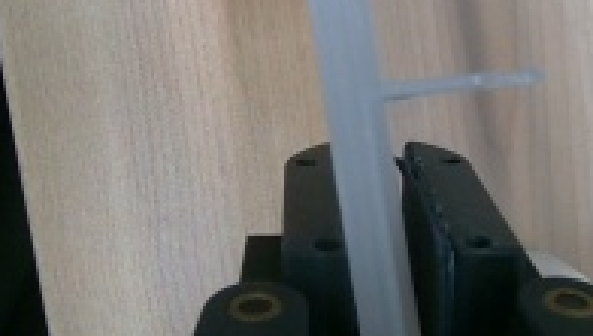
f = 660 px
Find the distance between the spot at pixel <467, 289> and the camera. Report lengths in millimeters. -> 69 mm
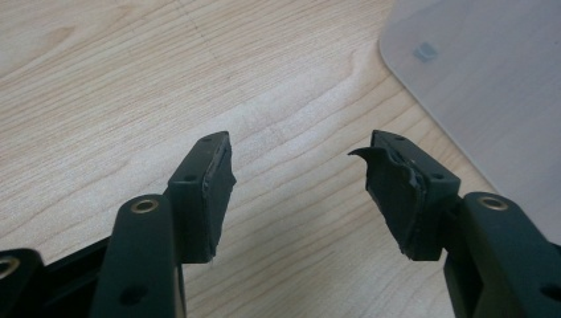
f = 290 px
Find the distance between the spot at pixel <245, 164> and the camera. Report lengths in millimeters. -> 138 mm
